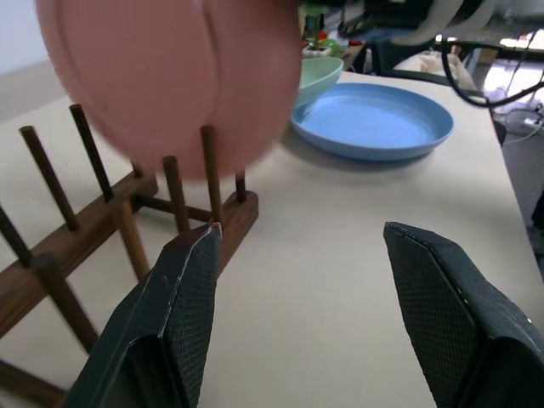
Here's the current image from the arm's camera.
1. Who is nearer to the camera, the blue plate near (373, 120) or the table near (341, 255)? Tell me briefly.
the table
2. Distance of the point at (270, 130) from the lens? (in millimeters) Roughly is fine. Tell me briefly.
Depth: 207 millimetres.
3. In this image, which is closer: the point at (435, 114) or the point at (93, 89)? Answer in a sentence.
The point at (93, 89) is nearer the lens.
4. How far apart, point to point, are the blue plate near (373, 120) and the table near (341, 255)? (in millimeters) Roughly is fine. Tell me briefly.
approx 253 millimetres
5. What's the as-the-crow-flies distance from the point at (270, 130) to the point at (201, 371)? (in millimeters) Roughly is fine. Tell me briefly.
Roughly 155 millimetres.
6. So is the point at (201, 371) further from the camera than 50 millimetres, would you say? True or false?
True
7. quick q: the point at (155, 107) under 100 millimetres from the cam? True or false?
False
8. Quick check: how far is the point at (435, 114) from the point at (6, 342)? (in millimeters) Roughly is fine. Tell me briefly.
Somewhere around 462 millimetres.
